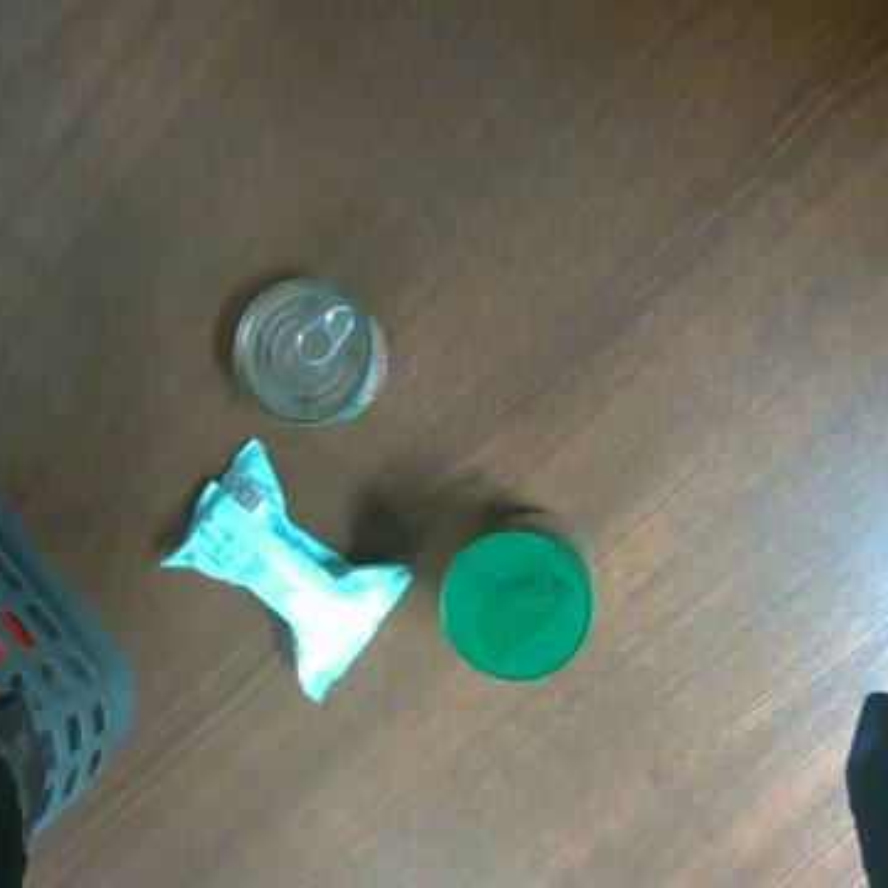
How far ahead of your fingertips is the green cap located at (519, 580), counting only the way the gripper faces? approx. 21.8 cm
How far must the end effector move forward until its tips are level with the packet located at (250, 551)? approx. 28.1 cm
Measure the sideways offset of the green cap located at (519, 580) from the jaws. 2.9 cm to the right
